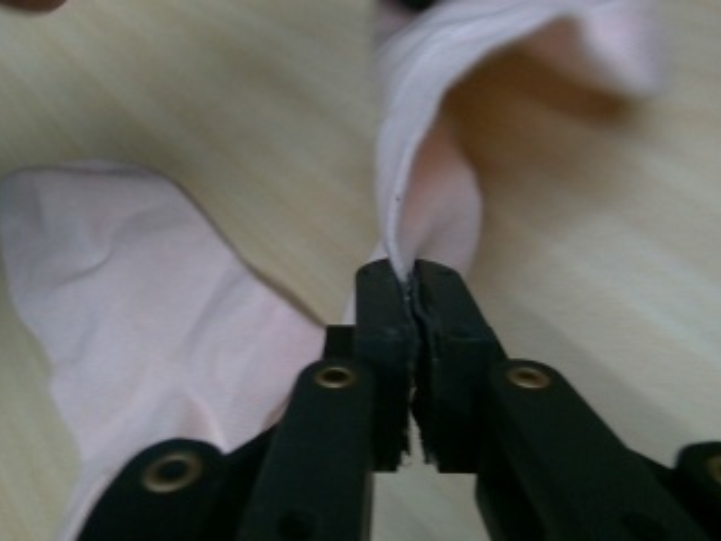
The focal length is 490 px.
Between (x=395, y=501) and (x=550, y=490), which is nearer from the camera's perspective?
(x=550, y=490)

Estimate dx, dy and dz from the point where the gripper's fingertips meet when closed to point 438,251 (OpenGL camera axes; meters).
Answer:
(0.011, 0.011, -0.010)

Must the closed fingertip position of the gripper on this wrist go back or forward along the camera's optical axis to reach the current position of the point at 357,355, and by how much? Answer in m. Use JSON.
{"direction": "back", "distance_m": 0.036}

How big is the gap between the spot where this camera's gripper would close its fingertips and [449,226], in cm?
2.7

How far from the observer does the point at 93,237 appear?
0.637 feet

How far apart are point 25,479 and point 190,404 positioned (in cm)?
6.7

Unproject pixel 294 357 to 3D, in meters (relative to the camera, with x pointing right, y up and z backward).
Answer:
(-0.020, -0.026, -0.145)

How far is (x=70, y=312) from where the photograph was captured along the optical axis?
0.183m

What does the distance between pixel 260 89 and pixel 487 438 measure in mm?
173

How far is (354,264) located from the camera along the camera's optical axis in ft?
0.525

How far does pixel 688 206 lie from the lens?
0.459 feet

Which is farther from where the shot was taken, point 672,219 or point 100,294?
point 100,294

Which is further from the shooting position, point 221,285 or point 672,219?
point 221,285

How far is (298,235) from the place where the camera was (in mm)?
170

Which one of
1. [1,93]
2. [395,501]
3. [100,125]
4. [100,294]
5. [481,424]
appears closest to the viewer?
[481,424]

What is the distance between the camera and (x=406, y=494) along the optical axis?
0.131m

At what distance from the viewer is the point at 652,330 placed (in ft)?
0.427

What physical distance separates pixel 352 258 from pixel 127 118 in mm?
130

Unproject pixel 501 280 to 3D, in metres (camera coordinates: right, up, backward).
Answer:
(0.042, -0.003, -0.146)

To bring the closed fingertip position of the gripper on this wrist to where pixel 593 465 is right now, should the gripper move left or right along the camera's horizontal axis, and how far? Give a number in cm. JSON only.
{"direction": "right", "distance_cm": 1.7}

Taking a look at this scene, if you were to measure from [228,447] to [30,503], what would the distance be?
7.7 centimetres

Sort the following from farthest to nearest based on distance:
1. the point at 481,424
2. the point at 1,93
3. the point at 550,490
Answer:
the point at 1,93 > the point at 481,424 > the point at 550,490

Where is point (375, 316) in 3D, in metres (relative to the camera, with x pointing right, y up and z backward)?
(0.002, -0.008, -0.081)

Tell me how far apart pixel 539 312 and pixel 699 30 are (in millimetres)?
111

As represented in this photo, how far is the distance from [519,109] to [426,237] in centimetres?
7.9

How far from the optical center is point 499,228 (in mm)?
152

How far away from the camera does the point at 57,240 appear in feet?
0.653
